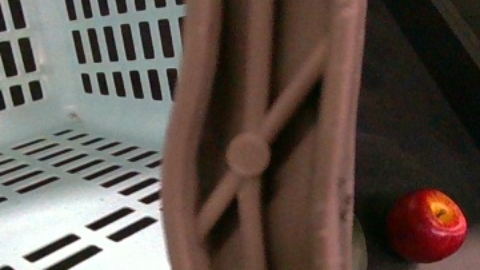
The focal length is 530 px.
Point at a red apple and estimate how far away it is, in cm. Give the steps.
Pixel: (427, 225)
Edges: (398, 200), (451, 253)
Apparent size = √((451 − 398)² + (253 − 200)²) = 75 px
Real size ≈ 7.6 cm
Depth = focal length × real size ÷ apparent size = 530 × 7.6 ÷ 75 = 53.7 cm
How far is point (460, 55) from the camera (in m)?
0.796
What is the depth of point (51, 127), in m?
0.341
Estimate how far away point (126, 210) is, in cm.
23.1
